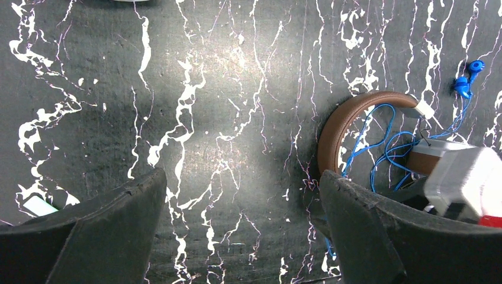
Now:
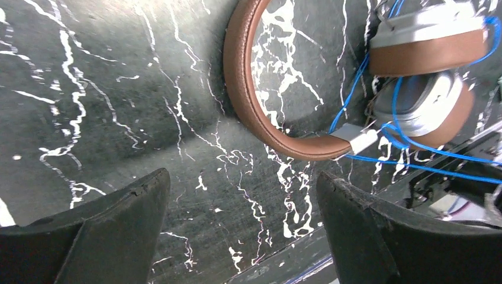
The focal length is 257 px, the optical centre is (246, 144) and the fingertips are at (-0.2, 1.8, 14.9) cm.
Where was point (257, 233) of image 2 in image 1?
[304, 254]
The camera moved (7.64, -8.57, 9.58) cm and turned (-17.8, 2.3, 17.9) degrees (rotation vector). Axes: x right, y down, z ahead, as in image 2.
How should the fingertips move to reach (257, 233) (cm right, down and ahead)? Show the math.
Same point in image 1: (304, 254)
Lens distortion: small
With the camera's turn undone = (304, 254) rotated by (17.8, -2.3, -17.9) degrees = (307, 149)
Parallax in y = 149 − 233 = -84 px
Pixels from centre = 149 − 144 = 5 px
Depth = (focal length × move down − pixels from centre × move ahead) / parallax = (257 × (-8.57) − 5 × 9.58) / (-84) = (-2202.49 − 47.9) / (-84) = -2250.39 / (-84) = 26.8 cm
Right of the camera = (x − centre x) × depth / focal length = (257 − 246) × 26.8 / 257 = 1.1 cm
Down from the camera = (y − centre y) × depth / focal length = (233 − 144) × 26.8 / 257 = 9.3 cm
Offset = (right, down, depth) − fingertips = (1.1, 9.3, 26.8) − (-0.2, 1.8, 14.9) = (1.3, 7.5, 11.9) cm
If I closed now, would that point be between the fingertips? no
